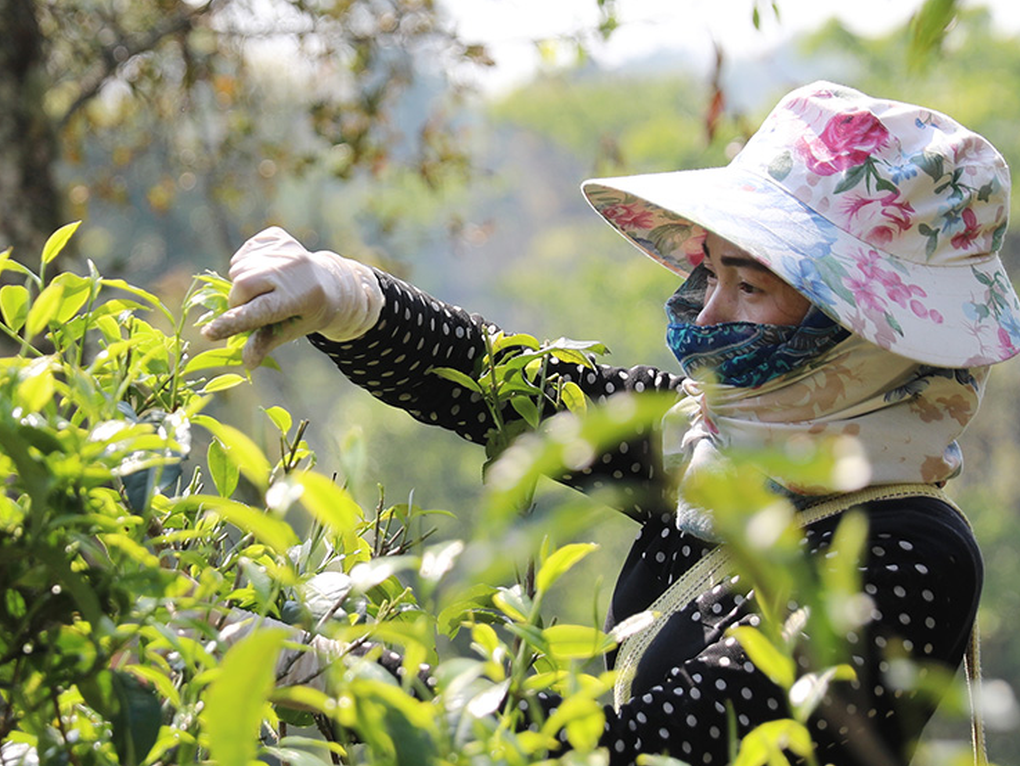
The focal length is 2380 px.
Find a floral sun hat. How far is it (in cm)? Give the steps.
Location: (854, 223)
Endpoints: (591, 179), (1002, 268)
Apparent size = sqrt((1002 - 591)^2 + (268 - 179)^2) = 421 px
Physical size ≈ 34.2 cm
Depth = focal length * physical size / apparent size = 2380 * 34.2 / 421 = 193.3 cm
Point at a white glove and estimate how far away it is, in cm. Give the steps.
Location: (292, 294)
Endpoints: (199, 327), (384, 294)
Apparent size = sqrt((384 - 199)^2 + (327 - 294)^2) = 188 px
Physical size ≈ 15.5 cm
Depth = focal length * physical size / apparent size = 2380 * 15.5 / 188 = 196.2 cm
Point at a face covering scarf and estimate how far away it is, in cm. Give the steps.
Location: (806, 402)
Endpoints: (682, 396), (976, 413)
Apparent size = sqrt((976 - 682)^2 + (413 - 396)^2) = 294 px
Physical size ≈ 23.9 cm
Depth = focal length * physical size / apparent size = 2380 * 23.9 / 294 = 193.5 cm
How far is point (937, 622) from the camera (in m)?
1.815
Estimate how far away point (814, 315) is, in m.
1.929
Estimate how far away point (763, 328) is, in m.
1.939
